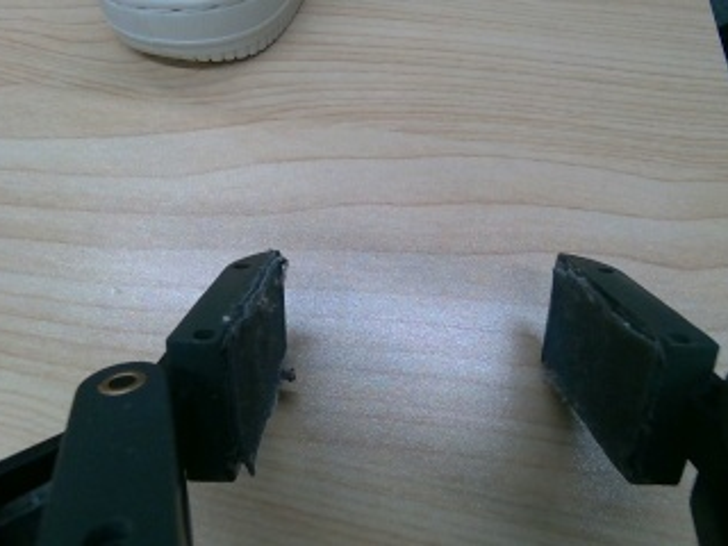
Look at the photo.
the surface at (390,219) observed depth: 12.4 centimeters.
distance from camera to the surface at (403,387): 10.3 centimeters.
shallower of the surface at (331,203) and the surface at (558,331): The surface at (558,331).
